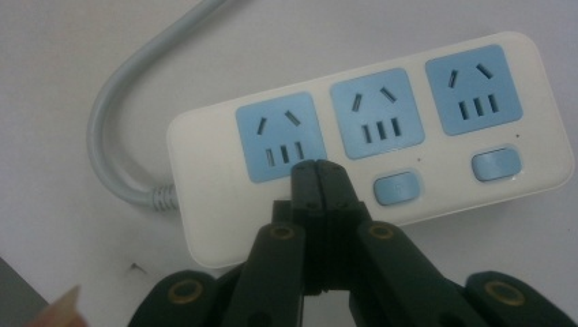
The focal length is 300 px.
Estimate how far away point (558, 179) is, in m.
0.118
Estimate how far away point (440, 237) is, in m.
0.148
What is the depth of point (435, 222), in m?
0.149
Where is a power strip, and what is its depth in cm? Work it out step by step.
Position in the image: (436, 121)
Opposite edges: (179, 196), (555, 103)
Size in the image = sqrt((555 - 179)**2 + (196 - 103)**2) = 387 px
Physical size ~ 16.2 cm
Depth = focal length * physical size / size in the image = 300 * 16.2 / 387 = 12.6 cm
